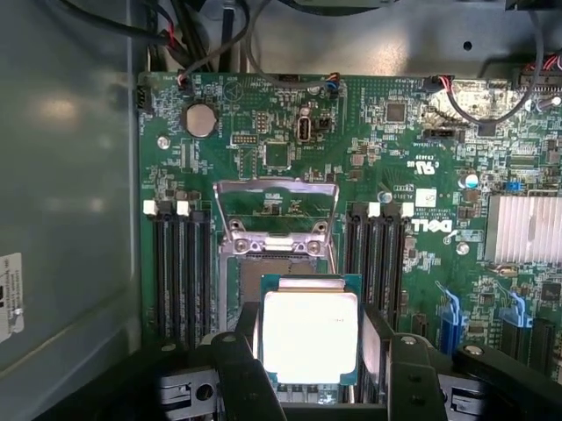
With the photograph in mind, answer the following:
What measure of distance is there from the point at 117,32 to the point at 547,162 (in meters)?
0.26

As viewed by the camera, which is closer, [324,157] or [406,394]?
[406,394]

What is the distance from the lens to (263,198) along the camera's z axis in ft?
0.73

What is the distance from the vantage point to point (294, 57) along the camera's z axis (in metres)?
0.23

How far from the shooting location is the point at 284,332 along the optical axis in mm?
139

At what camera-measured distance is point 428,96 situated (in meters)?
0.21

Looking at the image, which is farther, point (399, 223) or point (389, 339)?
point (399, 223)

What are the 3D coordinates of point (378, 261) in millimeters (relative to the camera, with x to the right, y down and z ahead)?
(62, 30, 221)

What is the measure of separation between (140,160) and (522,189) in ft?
0.81

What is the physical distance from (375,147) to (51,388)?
210mm

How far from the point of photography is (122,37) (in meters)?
0.20

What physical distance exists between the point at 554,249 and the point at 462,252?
2.09 inches

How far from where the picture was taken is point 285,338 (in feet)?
0.46

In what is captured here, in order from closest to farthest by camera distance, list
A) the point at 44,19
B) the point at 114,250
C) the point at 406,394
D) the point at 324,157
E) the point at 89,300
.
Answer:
the point at 406,394 < the point at 44,19 < the point at 89,300 < the point at 114,250 < the point at 324,157

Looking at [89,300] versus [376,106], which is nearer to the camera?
[89,300]

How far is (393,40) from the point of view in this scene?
223mm

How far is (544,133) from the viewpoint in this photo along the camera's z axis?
0.702 ft

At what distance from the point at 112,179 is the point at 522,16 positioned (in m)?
0.27

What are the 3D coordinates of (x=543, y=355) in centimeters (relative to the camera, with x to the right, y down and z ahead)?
(17.2, 9.2, 22.3)

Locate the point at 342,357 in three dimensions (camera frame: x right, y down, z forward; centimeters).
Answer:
(2.5, 5.7, 13.8)

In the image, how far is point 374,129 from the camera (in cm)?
21.6

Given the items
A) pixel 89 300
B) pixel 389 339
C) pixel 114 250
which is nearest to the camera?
pixel 389 339

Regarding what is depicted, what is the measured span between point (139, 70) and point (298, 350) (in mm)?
189
